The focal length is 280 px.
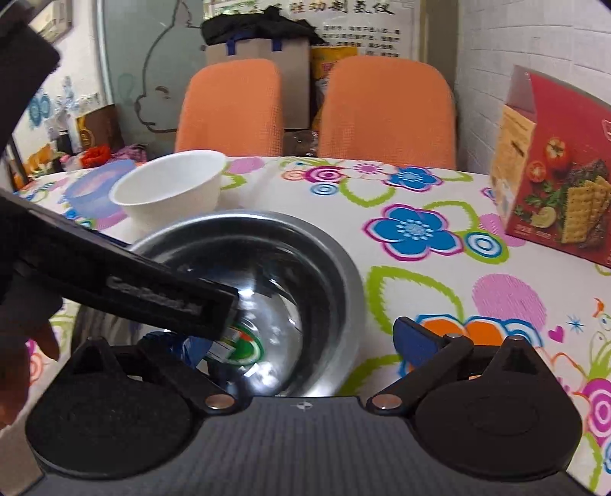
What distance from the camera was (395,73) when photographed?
0.632 m

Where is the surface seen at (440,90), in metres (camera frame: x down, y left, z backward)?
(-0.430, -0.361, -0.621)

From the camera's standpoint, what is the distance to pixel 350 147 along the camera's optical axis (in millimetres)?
715

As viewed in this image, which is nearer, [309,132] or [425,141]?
[425,141]

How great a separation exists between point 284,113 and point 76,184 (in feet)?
2.790

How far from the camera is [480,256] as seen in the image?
0.660ft

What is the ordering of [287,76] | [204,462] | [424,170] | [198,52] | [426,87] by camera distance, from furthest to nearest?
[198,52]
[287,76]
[426,87]
[424,170]
[204,462]

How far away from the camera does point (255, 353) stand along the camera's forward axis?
0.137m

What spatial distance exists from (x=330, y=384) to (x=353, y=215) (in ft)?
0.601

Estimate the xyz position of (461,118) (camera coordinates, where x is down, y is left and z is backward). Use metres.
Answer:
(-0.504, -0.592, -0.896)

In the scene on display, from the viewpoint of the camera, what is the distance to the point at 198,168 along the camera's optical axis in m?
0.272

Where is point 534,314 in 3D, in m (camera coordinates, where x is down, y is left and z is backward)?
(0.045, -0.160, -0.149)

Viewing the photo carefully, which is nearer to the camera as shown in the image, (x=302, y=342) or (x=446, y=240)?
(x=302, y=342)

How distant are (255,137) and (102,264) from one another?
730 mm

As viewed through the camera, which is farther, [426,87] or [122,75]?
[122,75]

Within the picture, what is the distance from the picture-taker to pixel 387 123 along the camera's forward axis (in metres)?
0.677

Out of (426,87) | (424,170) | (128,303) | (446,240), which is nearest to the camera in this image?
(128,303)

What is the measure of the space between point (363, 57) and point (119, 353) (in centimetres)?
82.0

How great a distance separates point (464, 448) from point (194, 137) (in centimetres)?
91.8

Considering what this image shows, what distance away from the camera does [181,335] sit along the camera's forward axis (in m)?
0.099

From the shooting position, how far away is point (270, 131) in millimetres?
704

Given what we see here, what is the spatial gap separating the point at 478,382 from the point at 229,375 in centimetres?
10.9

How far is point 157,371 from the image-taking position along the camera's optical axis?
0.217 ft
